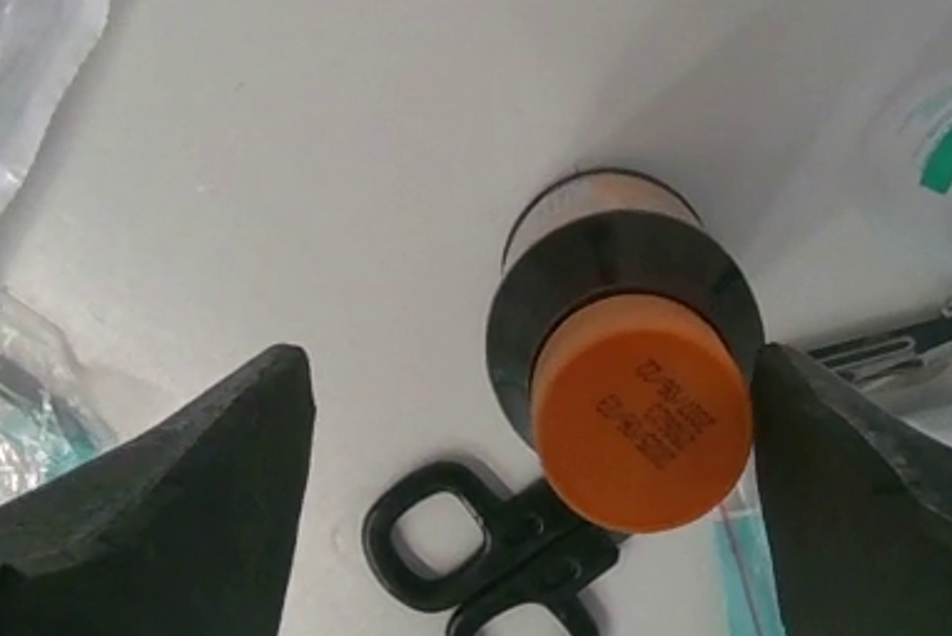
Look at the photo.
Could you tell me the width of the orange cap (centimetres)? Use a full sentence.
The orange cap measures 2.8 centimetres across.
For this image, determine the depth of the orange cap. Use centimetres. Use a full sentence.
From where the picture was taken, the orange cap is about 13.5 centimetres away.
